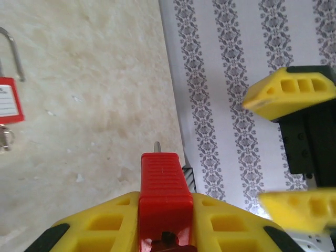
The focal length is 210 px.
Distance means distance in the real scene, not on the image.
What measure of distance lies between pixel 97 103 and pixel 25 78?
120mm

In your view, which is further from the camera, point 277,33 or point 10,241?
point 277,33

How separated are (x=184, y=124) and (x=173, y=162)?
665mm

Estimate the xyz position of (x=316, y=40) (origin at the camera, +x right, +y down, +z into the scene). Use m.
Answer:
(0.438, -0.251, 0.589)

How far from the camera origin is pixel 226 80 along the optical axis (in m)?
0.696

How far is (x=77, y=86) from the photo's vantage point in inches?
12.18

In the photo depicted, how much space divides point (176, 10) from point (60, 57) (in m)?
0.580

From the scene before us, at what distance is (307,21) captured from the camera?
59.2 centimetres

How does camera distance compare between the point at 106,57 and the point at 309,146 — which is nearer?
the point at 309,146

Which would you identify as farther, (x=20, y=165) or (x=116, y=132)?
(x=116, y=132)

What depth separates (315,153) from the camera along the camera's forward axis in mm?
175

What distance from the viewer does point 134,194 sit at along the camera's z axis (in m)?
0.087

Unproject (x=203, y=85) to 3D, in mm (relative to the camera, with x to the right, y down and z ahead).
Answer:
(137, -147, 727)

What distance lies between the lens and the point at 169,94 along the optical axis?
66.9 centimetres

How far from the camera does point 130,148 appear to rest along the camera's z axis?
0.418 metres

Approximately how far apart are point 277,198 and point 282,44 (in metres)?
0.646

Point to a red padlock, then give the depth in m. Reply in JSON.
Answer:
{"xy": [163, 183], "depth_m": 0.085}

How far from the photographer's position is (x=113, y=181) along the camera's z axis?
35.4 cm
